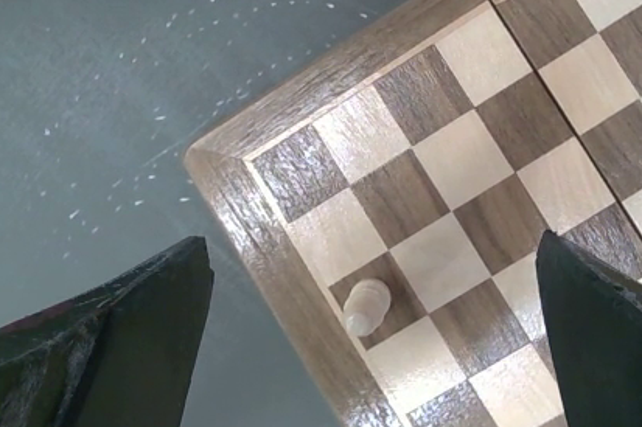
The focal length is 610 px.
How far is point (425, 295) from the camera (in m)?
0.25
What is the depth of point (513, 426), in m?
0.24
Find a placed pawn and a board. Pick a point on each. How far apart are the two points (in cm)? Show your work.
Placed pawn: pixel (366, 305), depth ~ 21.9 cm
Board: pixel (639, 87), depth ~ 23.9 cm
Difference across the image ~ 13.4 cm
Depth difference = 23.9 - 21.9 = 2.0 cm
Straight-line distance = sqrt(difference across the image**2 + depth difference**2) = sqrt(13.4**2 + 2.0**2) = 13.5 cm
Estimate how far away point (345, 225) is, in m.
0.25
